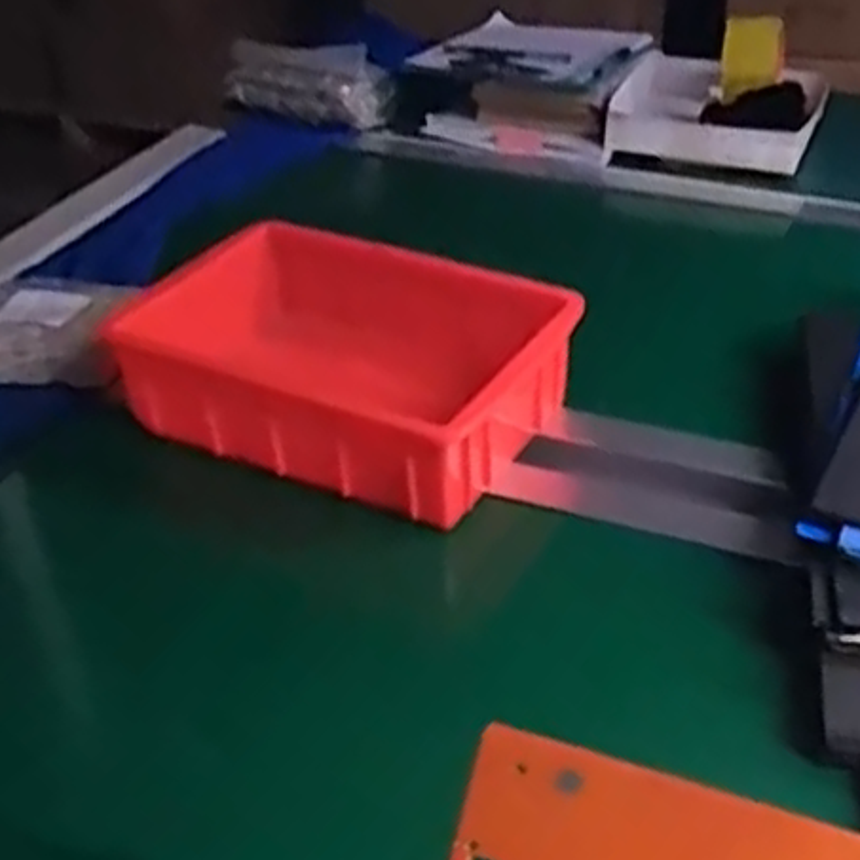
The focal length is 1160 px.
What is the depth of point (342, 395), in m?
0.805
